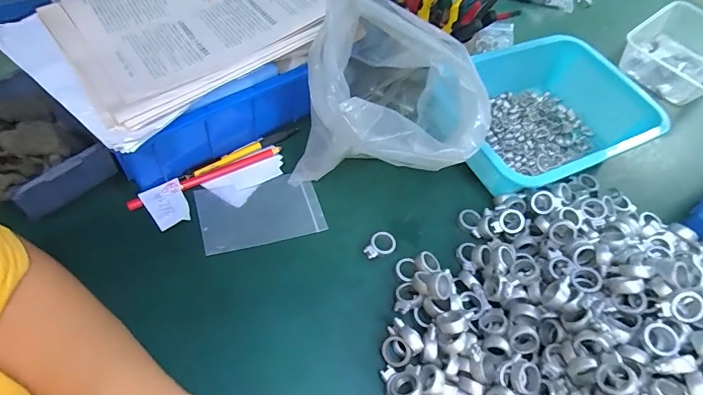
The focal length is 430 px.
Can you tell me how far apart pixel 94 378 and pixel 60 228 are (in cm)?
19.8

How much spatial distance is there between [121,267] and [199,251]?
70mm

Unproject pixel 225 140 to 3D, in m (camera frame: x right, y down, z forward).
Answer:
(-0.148, -0.066, 0.500)

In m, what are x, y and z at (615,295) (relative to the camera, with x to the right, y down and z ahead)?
(0.237, 0.088, 0.383)

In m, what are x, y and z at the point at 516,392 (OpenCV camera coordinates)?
(0.136, 0.161, 0.351)

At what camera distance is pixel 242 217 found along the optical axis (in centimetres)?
45.2

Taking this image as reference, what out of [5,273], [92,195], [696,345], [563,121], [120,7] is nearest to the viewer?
[5,273]

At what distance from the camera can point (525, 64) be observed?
2.058 feet

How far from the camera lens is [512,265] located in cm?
42.4

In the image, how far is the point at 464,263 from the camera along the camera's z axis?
44.6 cm

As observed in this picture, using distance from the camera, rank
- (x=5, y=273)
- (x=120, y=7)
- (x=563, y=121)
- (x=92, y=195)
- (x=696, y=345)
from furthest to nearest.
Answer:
(x=563, y=121) > (x=120, y=7) > (x=92, y=195) > (x=696, y=345) > (x=5, y=273)

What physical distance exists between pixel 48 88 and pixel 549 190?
53.1 centimetres

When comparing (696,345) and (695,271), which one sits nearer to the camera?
(696,345)

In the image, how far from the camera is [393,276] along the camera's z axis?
43.7 cm

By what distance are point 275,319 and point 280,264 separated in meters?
0.06

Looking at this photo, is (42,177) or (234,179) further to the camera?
(234,179)

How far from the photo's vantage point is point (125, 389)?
0.28 meters

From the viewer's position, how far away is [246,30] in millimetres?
459

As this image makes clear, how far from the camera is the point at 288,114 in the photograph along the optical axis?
0.52m

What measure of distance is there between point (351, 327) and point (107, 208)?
0.28 metres

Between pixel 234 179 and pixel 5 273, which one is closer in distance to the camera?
pixel 5 273

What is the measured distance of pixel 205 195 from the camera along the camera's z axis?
469 millimetres

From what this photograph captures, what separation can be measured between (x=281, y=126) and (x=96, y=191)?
0.21 metres
